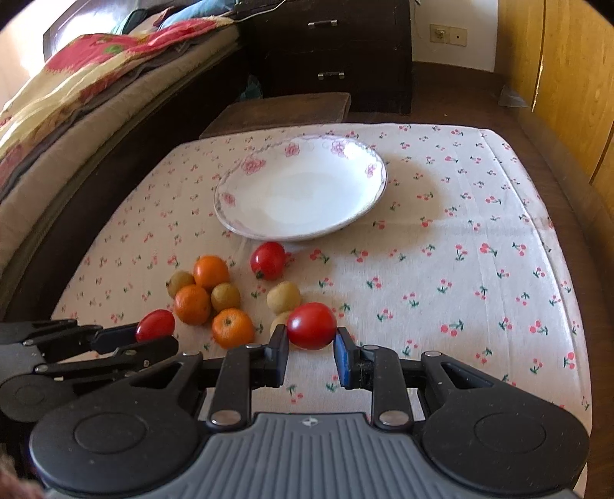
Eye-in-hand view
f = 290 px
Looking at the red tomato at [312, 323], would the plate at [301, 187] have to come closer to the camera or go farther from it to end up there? closer
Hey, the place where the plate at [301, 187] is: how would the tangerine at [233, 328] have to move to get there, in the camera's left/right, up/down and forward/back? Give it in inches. right: 1.9 inches / up: 5.4 inches / forward: 4.6 inches
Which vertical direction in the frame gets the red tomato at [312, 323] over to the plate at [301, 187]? up
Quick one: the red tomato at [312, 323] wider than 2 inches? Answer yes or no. no
